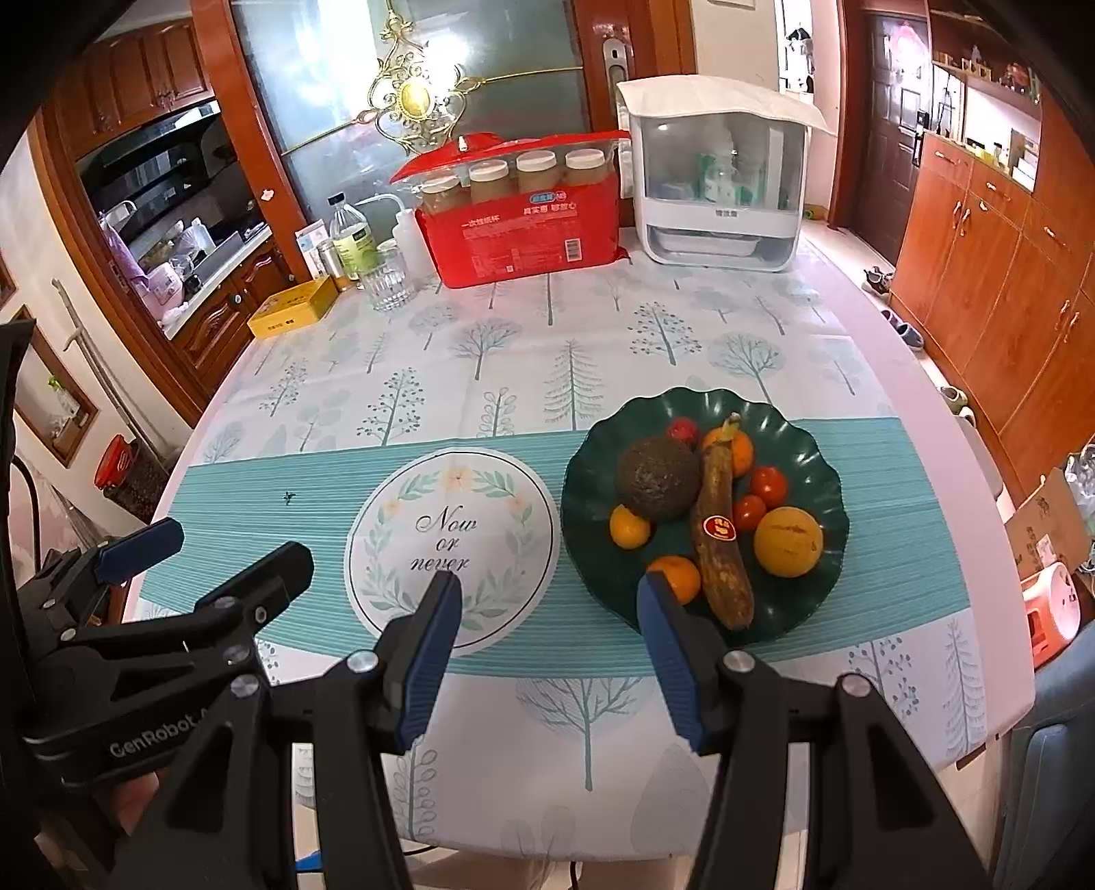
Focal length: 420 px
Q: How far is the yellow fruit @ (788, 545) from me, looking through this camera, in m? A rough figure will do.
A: 0.25 metres
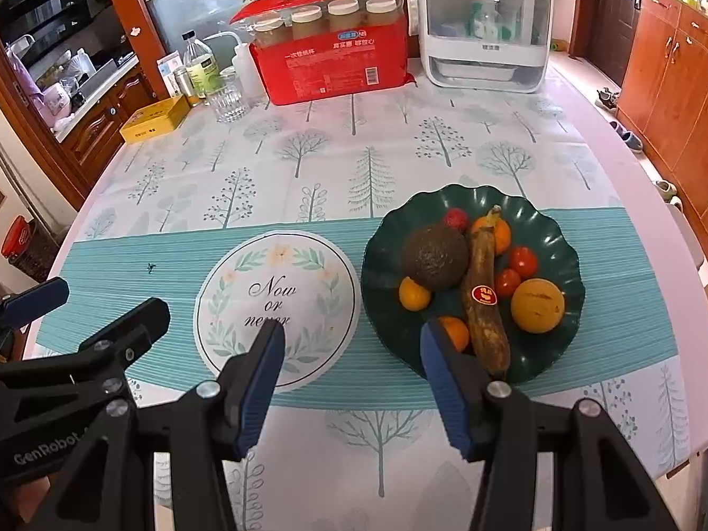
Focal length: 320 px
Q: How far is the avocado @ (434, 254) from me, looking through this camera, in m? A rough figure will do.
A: 0.28 metres
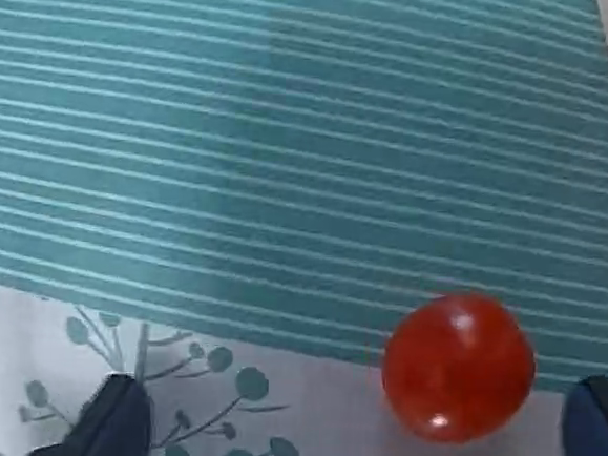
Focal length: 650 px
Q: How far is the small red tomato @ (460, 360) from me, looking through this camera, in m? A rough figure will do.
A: 0.11 metres
